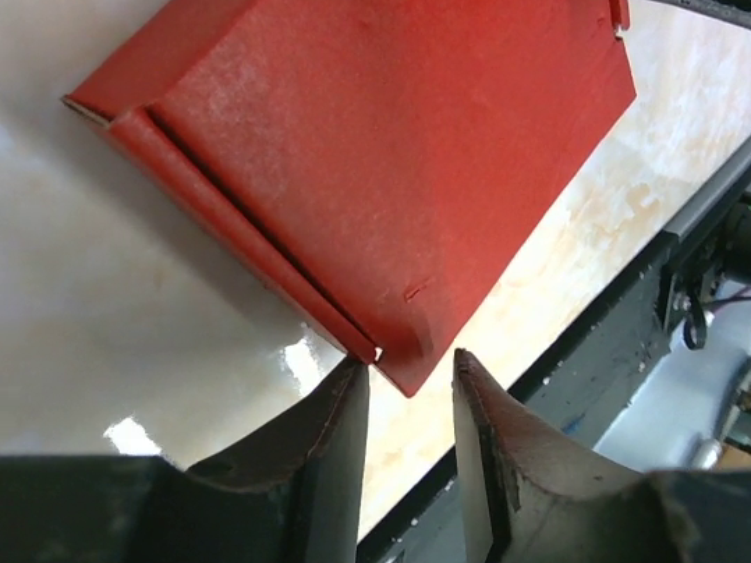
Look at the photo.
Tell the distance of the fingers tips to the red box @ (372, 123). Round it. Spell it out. Seven centimetres
